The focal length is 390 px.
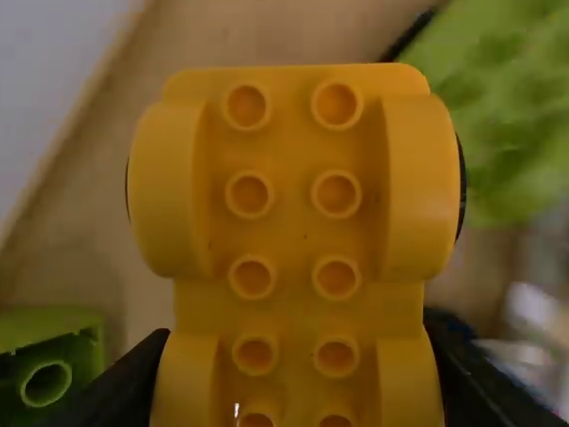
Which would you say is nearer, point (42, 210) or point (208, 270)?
point (208, 270)

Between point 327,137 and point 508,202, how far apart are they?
69 mm

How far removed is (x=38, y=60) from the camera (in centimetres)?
12.3

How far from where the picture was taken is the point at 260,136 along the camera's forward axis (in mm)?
68

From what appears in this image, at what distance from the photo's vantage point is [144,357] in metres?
0.075

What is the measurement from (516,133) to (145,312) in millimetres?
130

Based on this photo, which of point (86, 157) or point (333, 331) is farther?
point (86, 157)

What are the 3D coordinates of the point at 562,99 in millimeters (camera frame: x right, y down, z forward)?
(76, -31, 102)

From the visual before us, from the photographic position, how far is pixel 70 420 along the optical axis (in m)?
0.057

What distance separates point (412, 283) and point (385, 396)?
2.0 centimetres

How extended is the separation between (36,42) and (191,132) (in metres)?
0.095

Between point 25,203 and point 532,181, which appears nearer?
point 532,181

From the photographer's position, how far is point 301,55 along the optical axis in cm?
12.4

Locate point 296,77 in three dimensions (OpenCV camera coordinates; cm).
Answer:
(0.2, -2.4, 6.8)

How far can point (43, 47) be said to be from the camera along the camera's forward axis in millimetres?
123

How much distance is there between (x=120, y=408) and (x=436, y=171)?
0.063 meters

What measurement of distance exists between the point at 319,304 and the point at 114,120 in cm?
9.5

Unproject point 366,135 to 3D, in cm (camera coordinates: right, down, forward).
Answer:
(1.4, -1.4, 6.7)

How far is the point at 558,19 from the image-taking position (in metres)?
0.099

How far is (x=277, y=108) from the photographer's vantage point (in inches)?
2.67

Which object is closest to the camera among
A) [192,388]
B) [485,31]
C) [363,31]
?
[192,388]

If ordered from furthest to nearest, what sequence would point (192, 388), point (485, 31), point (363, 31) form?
point (363, 31), point (485, 31), point (192, 388)

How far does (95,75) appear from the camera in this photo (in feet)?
0.408
